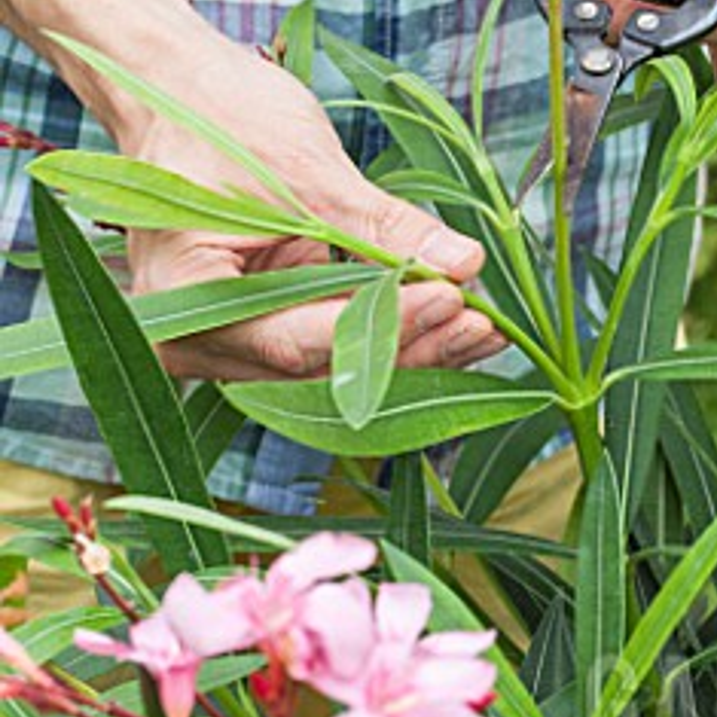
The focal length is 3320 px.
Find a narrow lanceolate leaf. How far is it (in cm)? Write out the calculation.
Location: (126, 385)
Opposite edges: (38, 187), (205, 565)
Apparent size = sqrt((205 - 38)^2 + (565 - 187)^2) = 413 px
Real size: about 12.4 cm
Depth = focal length * real size / apparent size = 3320 * 12.4 / 413 = 99.7 cm
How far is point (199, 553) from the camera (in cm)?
102.0
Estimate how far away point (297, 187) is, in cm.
113.0
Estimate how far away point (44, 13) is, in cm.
123.3
